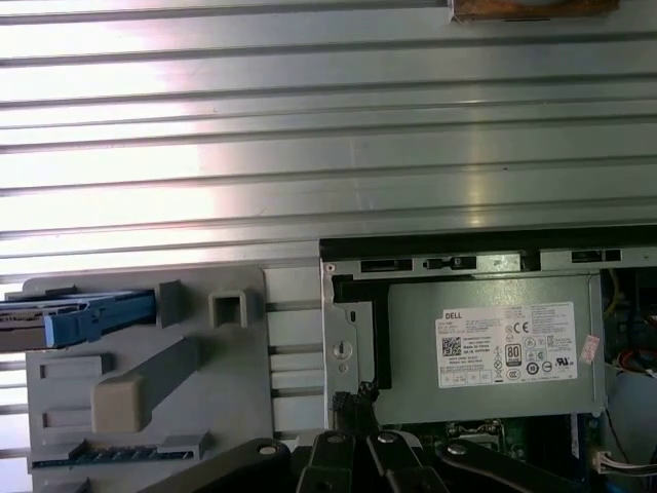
Prompt: which one closer to camera, the surface at (612, 470) or the surface at (590, 343)?
Response: The surface at (590, 343), by the look of it.

Prompt: Of the surface at (639, 120) and the surface at (598, 252), which lies nearer to the camera?
Response: The surface at (598, 252), it seems.

Prompt: What's the range from the camera to the surface at (95, 277)?
Response: The camera is 367 mm from the surface at (95, 277).

Prompt: depth from camera for the surface at (317, 173)
Response: It's 377 mm away.

Prompt: Estimate the real-world distance between the surface at (492, 343) and the surface at (590, 343).
Response: The distance is about 55 mm.

Prompt: The surface at (492, 343) is how far from the camera?
Response: Depth: 219 mm.

Prompt: How distant is the surface at (639, 120) from the surface at (598, 252)?
Response: Somewhere around 262 mm.

